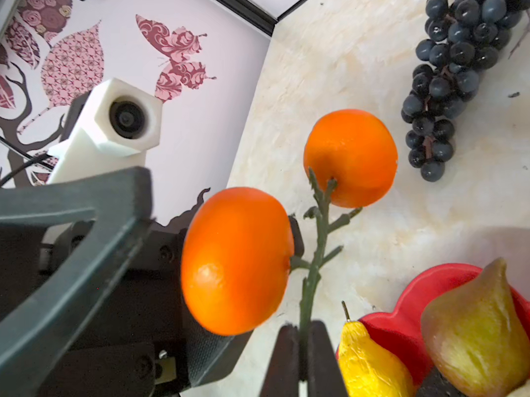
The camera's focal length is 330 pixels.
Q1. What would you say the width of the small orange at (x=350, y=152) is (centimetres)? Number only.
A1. 3.8

